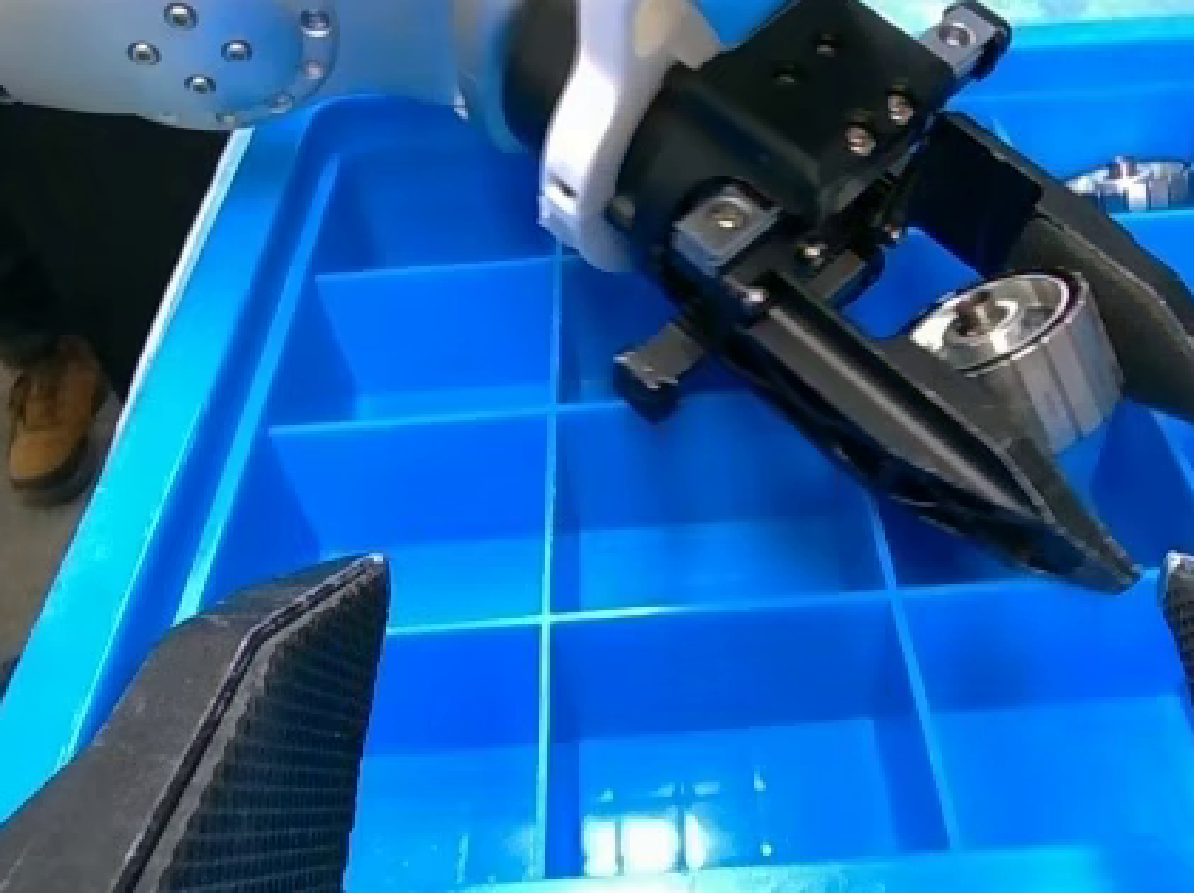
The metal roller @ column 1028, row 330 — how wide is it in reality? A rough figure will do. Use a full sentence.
A grasp on the metal roller @ column 1028, row 330 requires a jaw opening of about 3 cm.

